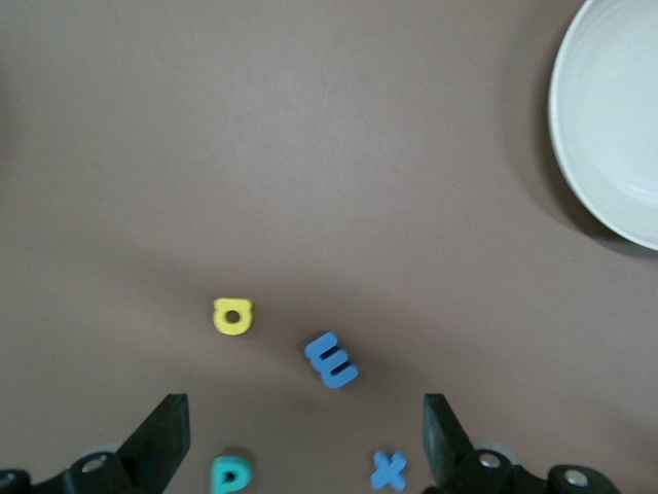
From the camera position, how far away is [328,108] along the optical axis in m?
0.272

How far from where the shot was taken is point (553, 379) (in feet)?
0.968

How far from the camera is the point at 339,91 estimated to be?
10.66 inches

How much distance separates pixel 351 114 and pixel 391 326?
15.1cm

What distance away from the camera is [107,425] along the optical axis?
0.933ft

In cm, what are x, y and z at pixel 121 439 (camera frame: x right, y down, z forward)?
(-15.2, 13.6, 28.6)

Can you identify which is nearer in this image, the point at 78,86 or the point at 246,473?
the point at 78,86

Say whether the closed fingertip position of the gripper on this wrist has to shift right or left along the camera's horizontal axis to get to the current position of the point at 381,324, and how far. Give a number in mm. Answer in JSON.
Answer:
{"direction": "right", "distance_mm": 46}

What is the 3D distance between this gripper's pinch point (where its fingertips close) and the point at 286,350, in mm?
123

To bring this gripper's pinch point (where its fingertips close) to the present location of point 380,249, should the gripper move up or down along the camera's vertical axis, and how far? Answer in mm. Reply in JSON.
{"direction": "up", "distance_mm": 64}

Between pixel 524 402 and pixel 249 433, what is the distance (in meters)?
0.206

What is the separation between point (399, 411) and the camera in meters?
0.292

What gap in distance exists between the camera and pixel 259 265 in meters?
0.279

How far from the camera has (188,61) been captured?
10.44 inches

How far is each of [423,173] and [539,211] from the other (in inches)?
3.50

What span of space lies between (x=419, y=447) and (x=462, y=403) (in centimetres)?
4.5

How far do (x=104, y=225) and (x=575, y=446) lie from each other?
38.1cm

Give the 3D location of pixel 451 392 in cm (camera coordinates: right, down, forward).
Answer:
(8.8, 10.4, 29.3)

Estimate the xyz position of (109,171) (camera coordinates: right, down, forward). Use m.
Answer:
(-0.152, -0.055, 0.269)

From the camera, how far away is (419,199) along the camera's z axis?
11.01 inches

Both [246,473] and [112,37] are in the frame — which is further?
[246,473]

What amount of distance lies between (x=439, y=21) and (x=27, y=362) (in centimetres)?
37.2

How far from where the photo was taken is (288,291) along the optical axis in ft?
0.923

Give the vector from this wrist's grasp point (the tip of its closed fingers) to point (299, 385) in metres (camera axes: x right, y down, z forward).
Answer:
(-0.013, 0.034, 0.123)
